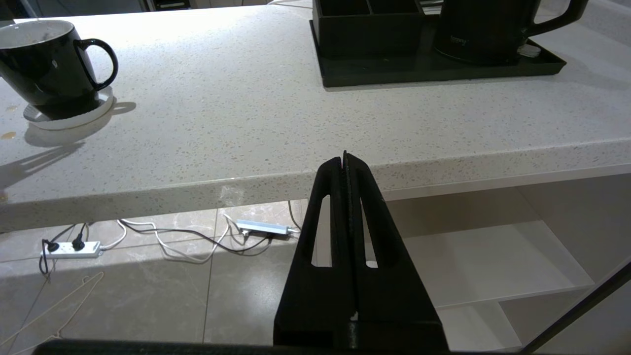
| the point at (x=557, y=136) depth from viewpoint | 34cm |
| camera-to-point at (x=452, y=228) distance | 72cm |
| less depth (the point at (x=508, y=261) vs the point at (x=234, y=150)) | The point at (x=234, y=150) |
| Euclidean the point at (x=557, y=136)–the point at (x=112, y=247) | 152cm |
| the point at (x=536, y=74) depth estimate | 44cm |
| measured depth of the point at (x=269, y=235) | 133cm |
